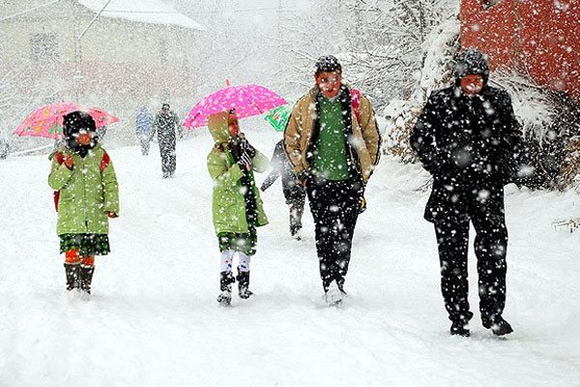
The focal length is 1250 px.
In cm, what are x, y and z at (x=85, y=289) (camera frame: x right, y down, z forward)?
(-185, 87, 1131)

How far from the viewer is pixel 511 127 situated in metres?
8.41

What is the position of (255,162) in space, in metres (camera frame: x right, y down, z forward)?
(-0.31, -0.28, 11.20)

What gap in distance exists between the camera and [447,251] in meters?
8.77

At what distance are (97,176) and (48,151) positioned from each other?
67.1 metres

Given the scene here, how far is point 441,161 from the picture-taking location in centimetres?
871

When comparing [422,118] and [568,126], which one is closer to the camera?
[422,118]

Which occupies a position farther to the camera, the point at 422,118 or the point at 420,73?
the point at 420,73

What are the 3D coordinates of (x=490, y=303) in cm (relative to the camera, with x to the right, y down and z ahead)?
(138, 75, 859)

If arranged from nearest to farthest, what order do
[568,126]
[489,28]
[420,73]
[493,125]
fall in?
[493,125] → [568,126] → [489,28] → [420,73]

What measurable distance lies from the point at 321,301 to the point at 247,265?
30.5 inches

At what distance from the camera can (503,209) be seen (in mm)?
8664

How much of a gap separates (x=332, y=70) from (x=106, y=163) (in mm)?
2564

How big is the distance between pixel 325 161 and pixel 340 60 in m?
24.2

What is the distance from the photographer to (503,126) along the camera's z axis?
27.7ft

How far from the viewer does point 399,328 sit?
9.19 metres

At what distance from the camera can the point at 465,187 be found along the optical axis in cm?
859

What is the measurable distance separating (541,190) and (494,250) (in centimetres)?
1089

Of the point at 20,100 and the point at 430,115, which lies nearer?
the point at 430,115

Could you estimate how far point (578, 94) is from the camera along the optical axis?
60.3 feet

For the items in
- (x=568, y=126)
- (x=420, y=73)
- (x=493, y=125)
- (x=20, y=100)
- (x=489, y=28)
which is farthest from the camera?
(x=20, y=100)

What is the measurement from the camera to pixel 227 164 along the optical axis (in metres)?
11.0

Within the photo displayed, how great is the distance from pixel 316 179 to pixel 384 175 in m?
20.1
